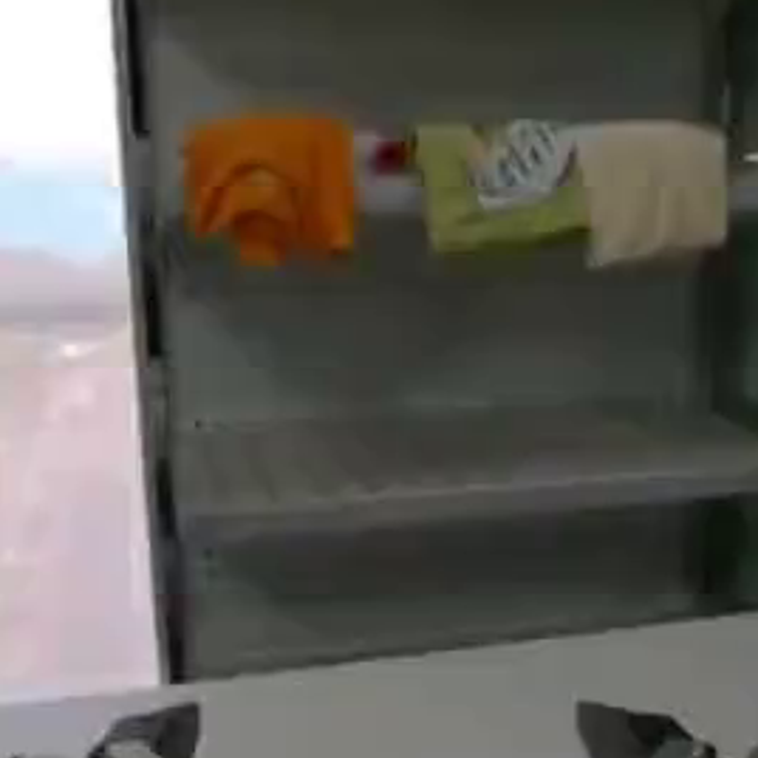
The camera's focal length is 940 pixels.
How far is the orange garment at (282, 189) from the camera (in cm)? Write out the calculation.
Physical span ~ 18.0 cm
Edges: (188, 189), (354, 189)
Apparent span = 354 - 188 = 166 px
Depth = focal length * physical span / apparent span = 940 * 18.0 / 166 = 101.9 cm
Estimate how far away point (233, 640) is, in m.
1.51
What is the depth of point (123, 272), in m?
1.53
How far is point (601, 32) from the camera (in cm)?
144.3
